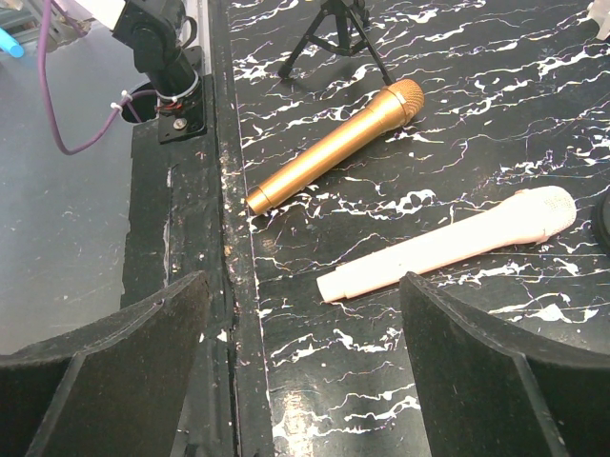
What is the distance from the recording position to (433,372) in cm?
11.0

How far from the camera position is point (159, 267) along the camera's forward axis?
1.376ft

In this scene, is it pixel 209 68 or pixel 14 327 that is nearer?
pixel 14 327

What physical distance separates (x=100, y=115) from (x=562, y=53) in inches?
25.52

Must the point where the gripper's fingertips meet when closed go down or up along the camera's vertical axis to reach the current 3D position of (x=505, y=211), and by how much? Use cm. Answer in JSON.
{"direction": "up", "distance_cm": 3.8}

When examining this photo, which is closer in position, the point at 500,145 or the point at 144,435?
the point at 144,435

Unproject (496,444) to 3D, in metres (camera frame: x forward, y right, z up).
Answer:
(0.076, 0.039, -0.044)

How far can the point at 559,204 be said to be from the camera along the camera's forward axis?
1.037 ft

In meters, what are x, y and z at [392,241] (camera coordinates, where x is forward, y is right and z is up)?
(0.377, 0.087, -0.009)

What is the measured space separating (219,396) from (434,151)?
338 mm

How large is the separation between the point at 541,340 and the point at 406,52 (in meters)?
0.51

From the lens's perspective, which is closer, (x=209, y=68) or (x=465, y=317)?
(x=465, y=317)

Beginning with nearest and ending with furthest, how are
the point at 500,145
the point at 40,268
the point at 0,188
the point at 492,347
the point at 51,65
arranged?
the point at 492,347 < the point at 500,145 < the point at 40,268 < the point at 0,188 < the point at 51,65

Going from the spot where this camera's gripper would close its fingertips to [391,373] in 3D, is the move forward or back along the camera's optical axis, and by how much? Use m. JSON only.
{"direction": "forward", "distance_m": 0.170}

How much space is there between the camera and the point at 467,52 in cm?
48.3

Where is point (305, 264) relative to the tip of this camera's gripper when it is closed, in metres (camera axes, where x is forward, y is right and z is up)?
(0.236, 0.001, -0.013)

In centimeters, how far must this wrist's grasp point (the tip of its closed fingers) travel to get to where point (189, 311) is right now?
4.5

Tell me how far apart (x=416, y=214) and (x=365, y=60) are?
256 mm

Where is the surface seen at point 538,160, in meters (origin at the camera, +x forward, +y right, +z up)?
(0.388, 0.244, 0.075)

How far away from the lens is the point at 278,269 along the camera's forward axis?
0.39 m

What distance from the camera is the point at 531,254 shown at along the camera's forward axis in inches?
13.49

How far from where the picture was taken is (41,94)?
2.115 ft

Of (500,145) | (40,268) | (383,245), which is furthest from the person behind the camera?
(40,268)

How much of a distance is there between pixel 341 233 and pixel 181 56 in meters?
0.34

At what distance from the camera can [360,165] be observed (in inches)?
16.95

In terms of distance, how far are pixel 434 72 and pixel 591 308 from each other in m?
0.33

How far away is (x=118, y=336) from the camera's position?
0.270 ft
